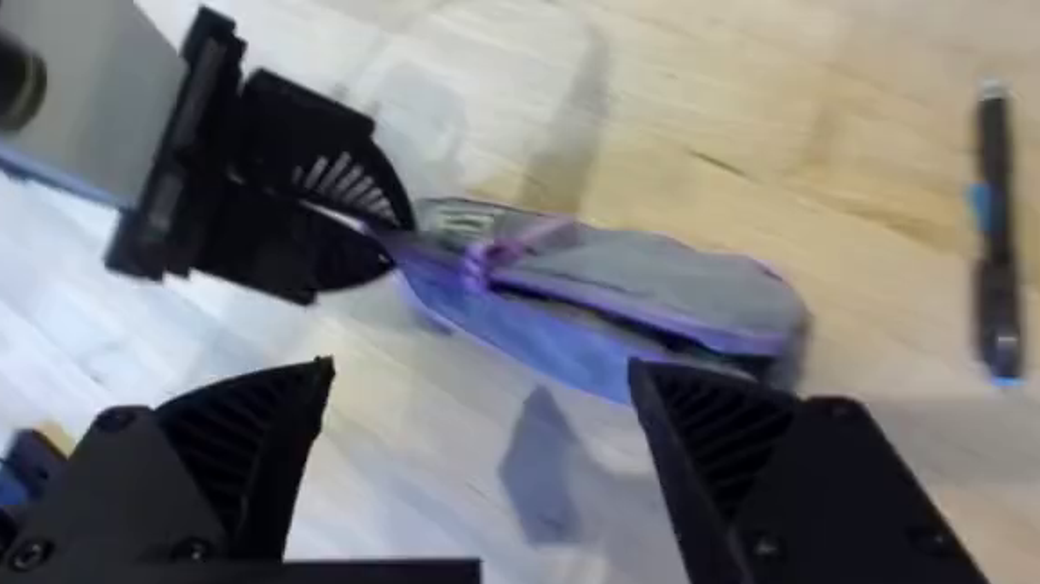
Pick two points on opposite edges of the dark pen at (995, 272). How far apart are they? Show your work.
Actual size: about 13.9 cm
Endpoints: (985, 83), (1002, 380)
Apparent size = sqrt((1002 - 985)^2 + (380 - 83)^2) = 297 px
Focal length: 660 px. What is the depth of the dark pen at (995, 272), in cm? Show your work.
Distance = focal length * actual size / apparent size = 660 * 13.9 / 297 = 30.9 cm
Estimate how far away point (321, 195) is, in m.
0.293
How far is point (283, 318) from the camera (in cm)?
44.0
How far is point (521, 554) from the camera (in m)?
0.360
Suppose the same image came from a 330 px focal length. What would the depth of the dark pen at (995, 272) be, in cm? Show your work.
Distance = focal length * actual size / apparent size = 330 * 13.9 / 297 = 15.4 cm
